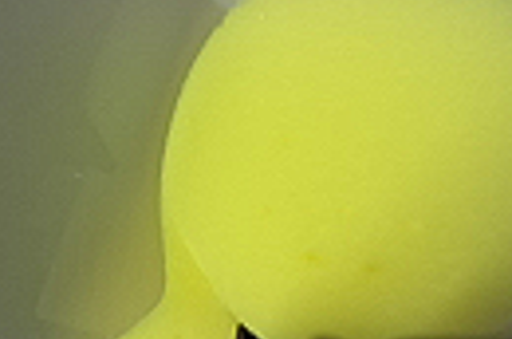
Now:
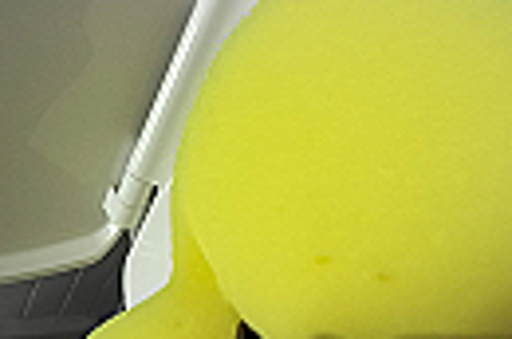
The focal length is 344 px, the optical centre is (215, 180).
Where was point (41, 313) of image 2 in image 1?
out of view
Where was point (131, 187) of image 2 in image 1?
out of view
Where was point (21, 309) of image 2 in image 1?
out of view
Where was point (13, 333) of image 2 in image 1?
out of view
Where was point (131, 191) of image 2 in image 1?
out of view
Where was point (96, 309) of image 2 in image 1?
out of view
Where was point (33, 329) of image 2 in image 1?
out of view
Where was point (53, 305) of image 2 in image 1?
out of view
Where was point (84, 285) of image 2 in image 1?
out of view
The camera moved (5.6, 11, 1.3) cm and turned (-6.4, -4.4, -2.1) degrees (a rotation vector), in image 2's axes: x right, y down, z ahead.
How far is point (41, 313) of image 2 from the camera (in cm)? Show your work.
In image 1: out of view, so can't triangulate
Depth by eye ≈ 81.2 cm
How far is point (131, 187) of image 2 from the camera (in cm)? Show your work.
In image 1: out of view, so can't triangulate
Depth by eye ≈ 23.9 cm
